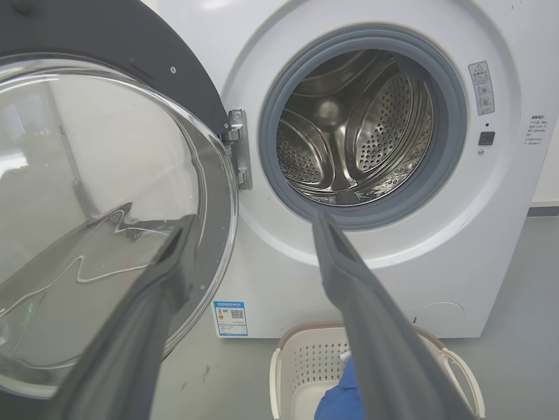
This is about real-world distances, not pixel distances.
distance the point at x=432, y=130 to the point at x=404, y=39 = 167mm
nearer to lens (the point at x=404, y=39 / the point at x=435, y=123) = the point at x=404, y=39
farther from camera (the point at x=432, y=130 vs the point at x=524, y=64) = the point at x=432, y=130
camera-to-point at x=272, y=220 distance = 554mm
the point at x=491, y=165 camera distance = 488mm
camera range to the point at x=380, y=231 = 555mm
